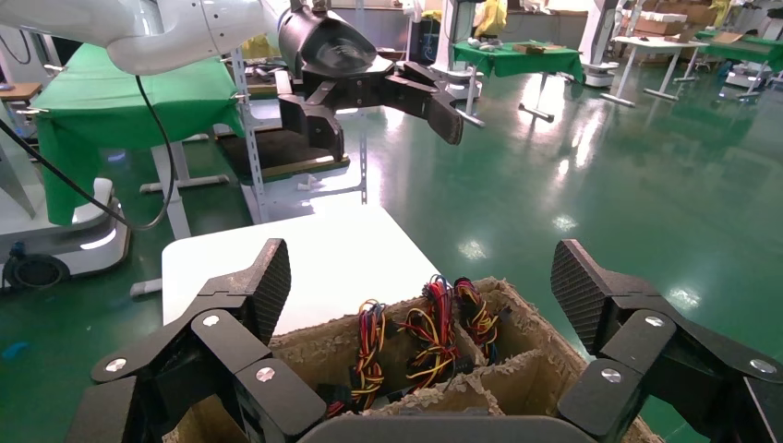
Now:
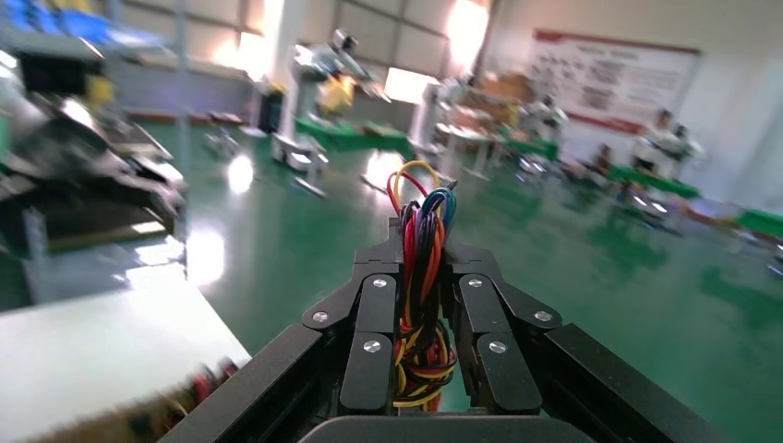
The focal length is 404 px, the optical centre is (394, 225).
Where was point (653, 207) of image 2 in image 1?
out of view
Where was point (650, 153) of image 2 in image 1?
out of view
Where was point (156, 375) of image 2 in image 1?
[366, 285]
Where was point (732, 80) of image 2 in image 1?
out of view
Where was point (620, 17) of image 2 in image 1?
out of view
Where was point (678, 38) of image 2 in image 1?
out of view
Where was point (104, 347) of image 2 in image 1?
[322, 258]
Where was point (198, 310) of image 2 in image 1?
[392, 231]
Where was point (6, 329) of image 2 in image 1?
[251, 239]
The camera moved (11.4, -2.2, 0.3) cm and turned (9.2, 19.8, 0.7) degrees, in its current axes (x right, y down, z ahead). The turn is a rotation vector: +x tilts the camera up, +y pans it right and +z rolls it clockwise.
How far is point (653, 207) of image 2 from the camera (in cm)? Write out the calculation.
Match in image 1: out of view, so can't triangulate
Depth ≈ 451.1 cm
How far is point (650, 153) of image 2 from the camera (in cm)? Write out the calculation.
Match in image 1: out of view, so can't triangulate
Depth ≈ 455.7 cm
